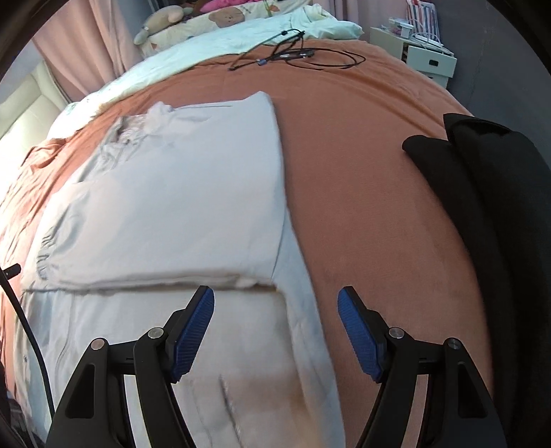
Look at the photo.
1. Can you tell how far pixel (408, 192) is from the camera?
19.6 cm
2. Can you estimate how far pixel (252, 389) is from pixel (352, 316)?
10.5 cm
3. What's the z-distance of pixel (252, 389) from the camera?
13.2 cm
